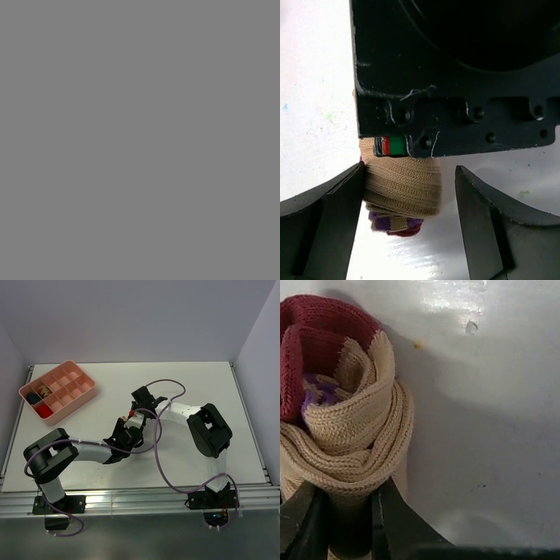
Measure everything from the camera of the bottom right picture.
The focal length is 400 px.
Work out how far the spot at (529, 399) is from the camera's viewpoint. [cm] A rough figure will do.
14 centimeters.
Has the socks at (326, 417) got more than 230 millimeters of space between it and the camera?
No
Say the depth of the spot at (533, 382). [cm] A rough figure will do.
Depth: 13 centimeters.
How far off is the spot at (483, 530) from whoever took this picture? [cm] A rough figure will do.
18 centimeters.
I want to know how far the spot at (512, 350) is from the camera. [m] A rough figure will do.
0.13 meters or so.
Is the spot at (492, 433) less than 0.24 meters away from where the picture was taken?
Yes
